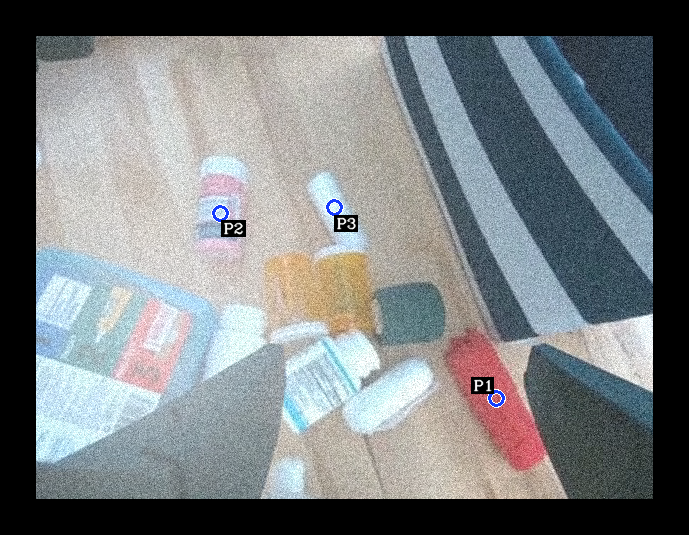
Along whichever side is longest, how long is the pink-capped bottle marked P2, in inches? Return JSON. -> {"estimate_in": 3.4}
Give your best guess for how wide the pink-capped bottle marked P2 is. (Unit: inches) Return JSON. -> {"estimate_in": 1.4}
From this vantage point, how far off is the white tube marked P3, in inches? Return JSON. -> {"estimate_in": 16.0}
